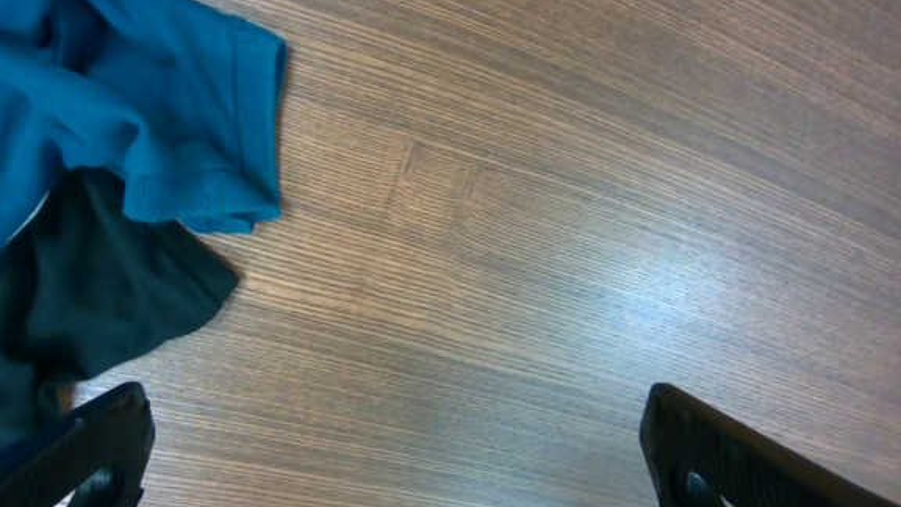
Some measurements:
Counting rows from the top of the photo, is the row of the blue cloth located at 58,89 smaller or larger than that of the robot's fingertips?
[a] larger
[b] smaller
b
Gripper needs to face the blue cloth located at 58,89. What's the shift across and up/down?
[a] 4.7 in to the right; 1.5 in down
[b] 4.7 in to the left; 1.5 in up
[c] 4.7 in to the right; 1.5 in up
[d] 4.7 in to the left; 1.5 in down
b
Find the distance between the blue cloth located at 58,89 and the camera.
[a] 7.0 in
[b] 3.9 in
a
